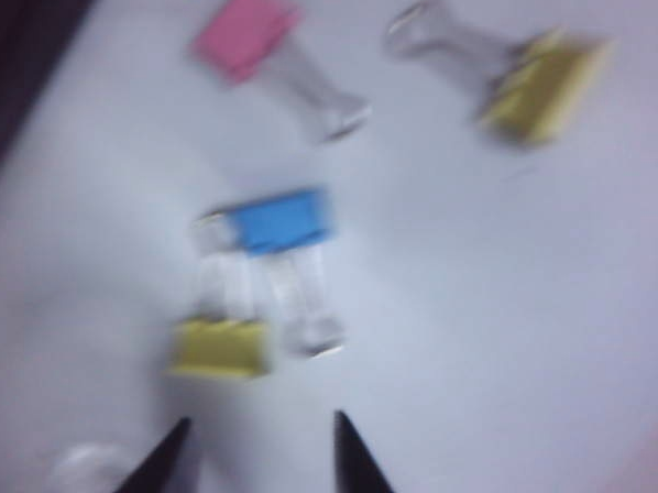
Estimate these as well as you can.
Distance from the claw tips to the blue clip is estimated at 59 millimeters.
